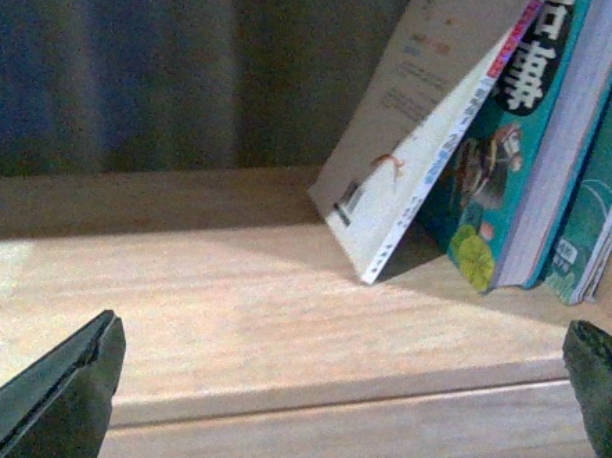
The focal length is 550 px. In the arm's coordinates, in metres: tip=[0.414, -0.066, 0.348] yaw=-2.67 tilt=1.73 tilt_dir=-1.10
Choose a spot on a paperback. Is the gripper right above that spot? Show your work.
Paperback: pixel (405, 115)
Going straight down, the gripper lands: below the picture
Gap right in the picture ~ 0.069 m
Gap up in the picture ~ 0.292 m
Picture right, in the arm's axes = (cos(yaw), sin(yaw)) = (cos(-2.67), sin(-2.67)) = (-0.891, -0.454)
Picture up, in the arm's axes = (-sin(yaw), cos(yaw)) = (0.454, -0.891)
Move = gap right * picture right + gap up * picture up = 0.069 * (-0.891, -0.454) + 0.292 * (0.454, -0.891) = (0.071, -0.291) m
Goal = tip + move = (0.414, -0.066) + (0.071, -0.291) = (0.485, -0.357) m
Length of the move = sqrt(0.071**2 + (-0.291)**2) = 0.300 m
Lined up (within 0.02 m)? 0.300 >= 0.02, so no
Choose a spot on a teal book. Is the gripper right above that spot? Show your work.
Teal book: pixel (535, 87)
Going straight down, the gripper lands: below the picture
Gap right in the picture ~ 0.128 m
Gap up in the picture ~ 0.230 m
Picture right, in the arm's axes = (cos(yaw), sin(yaw)) = (cos(-2.67), sin(-2.67)) = (-0.891, -0.454)
Picture up, in the arm's axes = (-sin(yaw), cos(yaw)) = (0.454, -0.891)
Move = gap right * picture right + gap up * picture up = 0.128 * (-0.891, -0.454) + 0.230 * (0.454, -0.891) = (-0.010, -0.263) m
Goal = tip + move = (0.414, -0.066) + (-0.010, -0.263) = (0.404, -0.329) m
Length of the move = sqrt((-0.010)**2 + (-0.263)**2) = 0.263 m
Lined up (within 0.02 m)? 0.263 >= 0.02, so no
